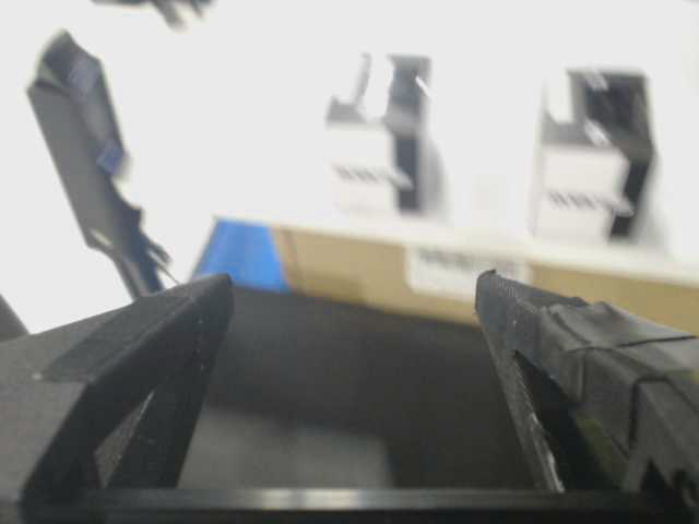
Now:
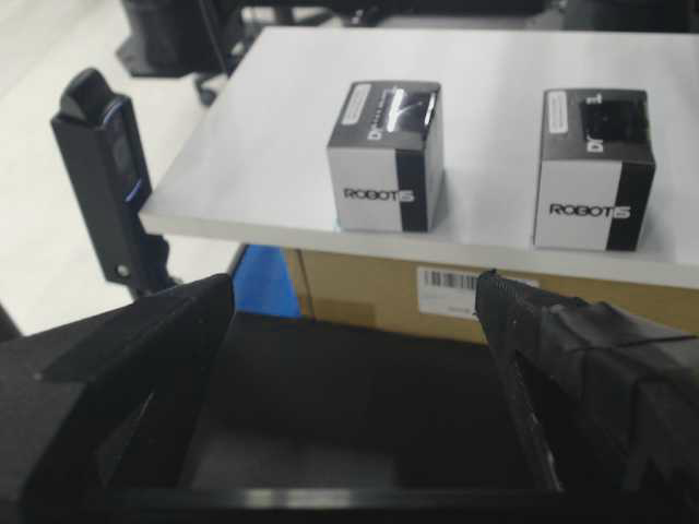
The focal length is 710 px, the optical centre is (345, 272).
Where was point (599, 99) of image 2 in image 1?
[604, 85]
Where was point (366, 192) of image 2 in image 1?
[358, 173]
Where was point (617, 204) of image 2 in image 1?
[616, 194]
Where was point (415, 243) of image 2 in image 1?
[409, 225]
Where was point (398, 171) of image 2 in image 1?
[392, 152]
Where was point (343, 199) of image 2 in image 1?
[334, 179]
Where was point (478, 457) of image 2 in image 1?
[466, 440]
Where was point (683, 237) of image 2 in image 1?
[682, 226]
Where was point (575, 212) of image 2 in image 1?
[573, 200]
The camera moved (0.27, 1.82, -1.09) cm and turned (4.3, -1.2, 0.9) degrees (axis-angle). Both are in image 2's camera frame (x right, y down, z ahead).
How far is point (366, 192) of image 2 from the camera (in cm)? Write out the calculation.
Match in image 1: (358, 173)
Lens distortion: small
With the camera's turn undone = (358, 173) rotated by (-4.3, 1.2, -0.9) degrees = (372, 227)
Disparity in y = 227 - 192 = 35 px
Pixels from centre = 227 - 272 = -45 px
Depth = (focal length * move down - pixels from centre * move ahead) / disparity = (710 * 1.82 - (-45) * (-1.09)) / 35 = (1292.2 - 49.05) / 35 = 1243.15 / 35 = 35.5 cm
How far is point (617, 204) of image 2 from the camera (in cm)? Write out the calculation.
Match in image 1: (616, 194)
Lens distortion: small
With the camera's turn undone = (616, 194) rotated by (-4.3, 1.2, -0.9) degrees = (631, 243)
Disparity in y = 243 - 204 = 39 px
Pixels from centre = 243 - 272 = -29 px
Depth = (focal length * move down - pixels from centre * move ahead) / disparity = (710 * 1.82 - (-29) * (-1.09)) / 39 = (1292.2 - 31.61) / 39 = 1260.59 / 39 = 32.3 cm
